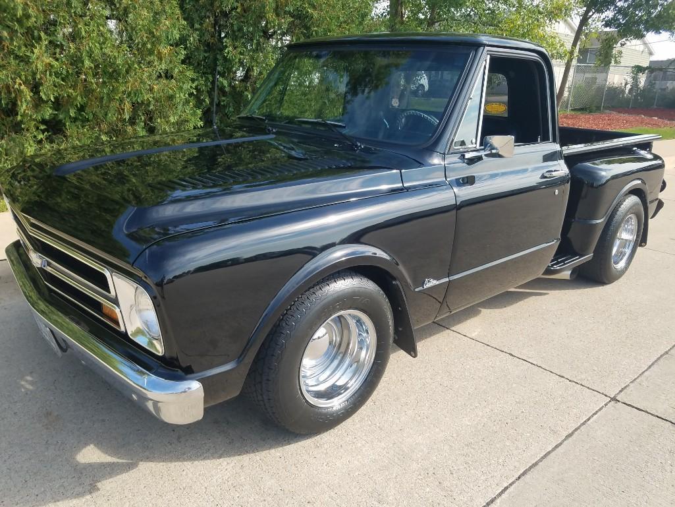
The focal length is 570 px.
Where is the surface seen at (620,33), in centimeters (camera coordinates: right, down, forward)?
(1019, -789, 2048)

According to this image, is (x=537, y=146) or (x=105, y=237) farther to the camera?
(x=537, y=146)

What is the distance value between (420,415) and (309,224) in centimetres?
126

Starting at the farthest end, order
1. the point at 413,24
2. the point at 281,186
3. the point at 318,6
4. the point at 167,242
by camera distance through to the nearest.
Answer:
the point at 413,24 > the point at 318,6 > the point at 281,186 > the point at 167,242

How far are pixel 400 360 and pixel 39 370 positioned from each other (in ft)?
6.98

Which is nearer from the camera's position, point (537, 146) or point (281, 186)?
point (281, 186)

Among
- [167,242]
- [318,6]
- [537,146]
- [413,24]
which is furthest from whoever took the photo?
[413,24]

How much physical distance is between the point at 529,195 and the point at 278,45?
5.62m

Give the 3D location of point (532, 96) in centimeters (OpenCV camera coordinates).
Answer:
(131, -105, 383)

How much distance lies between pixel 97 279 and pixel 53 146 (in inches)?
180

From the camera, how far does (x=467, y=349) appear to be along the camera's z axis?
376 cm

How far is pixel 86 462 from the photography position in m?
2.58

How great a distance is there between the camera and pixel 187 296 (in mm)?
2115

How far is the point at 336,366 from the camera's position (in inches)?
117

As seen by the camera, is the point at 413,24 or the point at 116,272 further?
the point at 413,24

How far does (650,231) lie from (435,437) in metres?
5.37

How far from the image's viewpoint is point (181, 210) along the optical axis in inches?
89.1

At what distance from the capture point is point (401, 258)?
286cm

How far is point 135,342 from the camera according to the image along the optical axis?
7.53ft

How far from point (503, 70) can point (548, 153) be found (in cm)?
62

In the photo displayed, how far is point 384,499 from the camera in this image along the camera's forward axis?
2.45m

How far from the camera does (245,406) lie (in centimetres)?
303

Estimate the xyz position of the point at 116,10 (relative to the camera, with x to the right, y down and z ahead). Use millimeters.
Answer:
(-2520, -2760, 6484)
